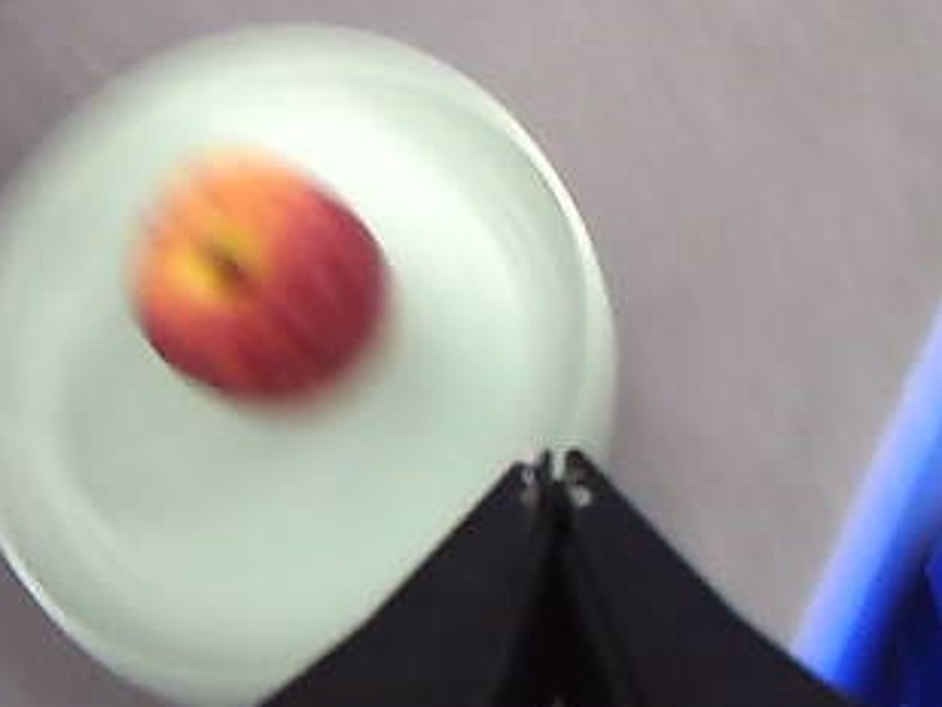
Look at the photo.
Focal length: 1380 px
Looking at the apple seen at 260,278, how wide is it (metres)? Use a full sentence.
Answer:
The apple seen at 260,278 is approximately 0.075 metres in width.
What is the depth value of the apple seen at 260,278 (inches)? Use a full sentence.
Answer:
Looking through the camera, the apple seen at 260,278 is about 15.2 inches away.
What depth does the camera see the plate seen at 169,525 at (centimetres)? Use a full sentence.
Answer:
The plate seen at 169,525 sits 42.7 centimetres from the camera.
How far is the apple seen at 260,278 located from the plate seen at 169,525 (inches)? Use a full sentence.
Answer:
Measured point to point, the apple seen at 260,278 and the plate seen at 169,525 are 3.8 inches apart.
